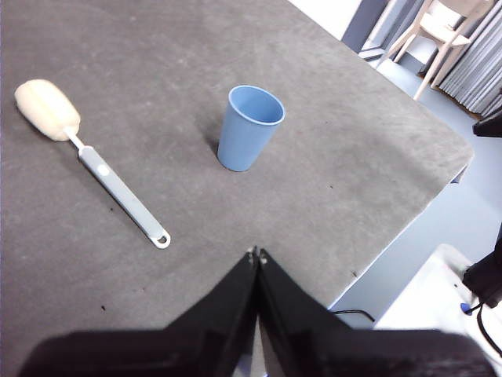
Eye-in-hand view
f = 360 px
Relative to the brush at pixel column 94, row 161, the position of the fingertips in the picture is lower.
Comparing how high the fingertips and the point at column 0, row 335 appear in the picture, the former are higher.
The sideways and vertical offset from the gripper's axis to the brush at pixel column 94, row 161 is 20 centimeters to the left and 5 centimeters down.
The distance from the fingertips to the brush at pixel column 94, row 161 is 37 centimeters.
